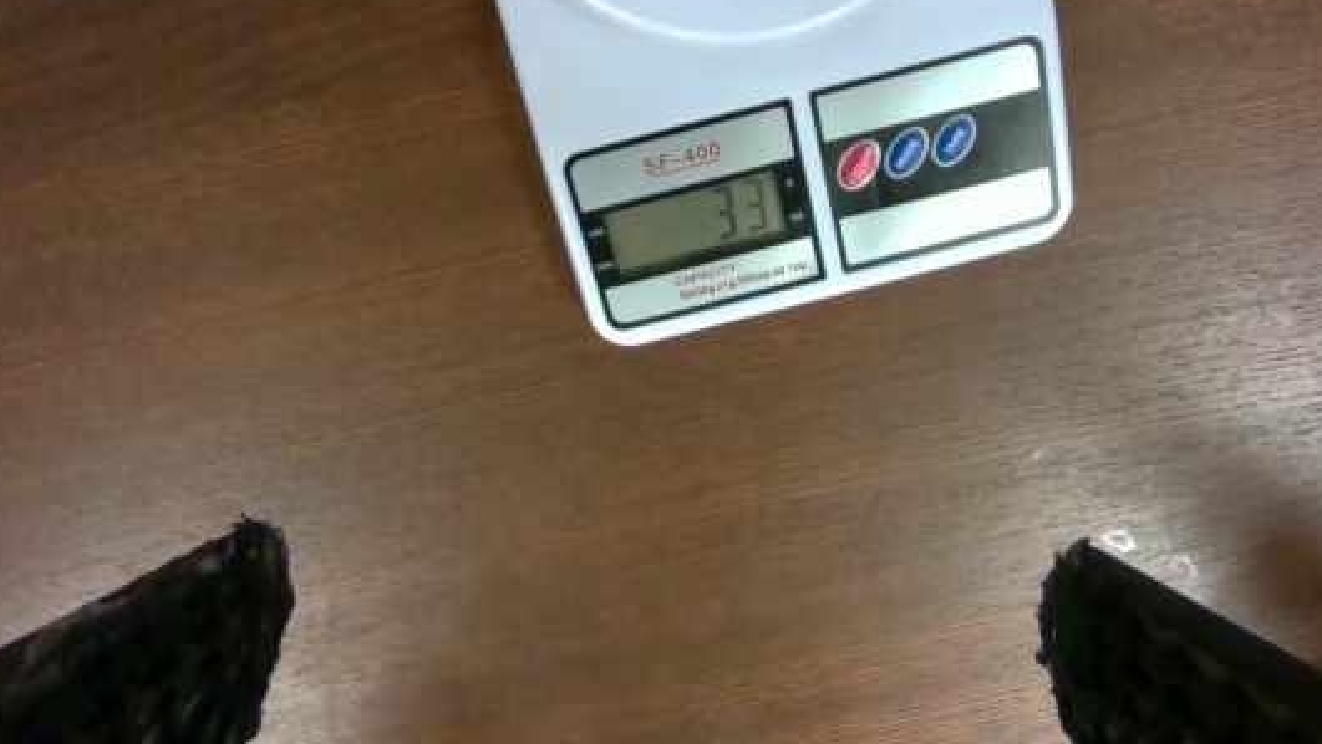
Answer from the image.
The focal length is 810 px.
| line length the display located at column 720, row 217 to the blue button located at column 959, row 133 | 0.075 metres |
| line length the red button located at column 860, row 162 to the scale located at column 797, row 105 | 0.025 metres |
| depth to the scale | 0.233 metres |
| the display located at column 720, row 217 max extent | 0.051 metres |
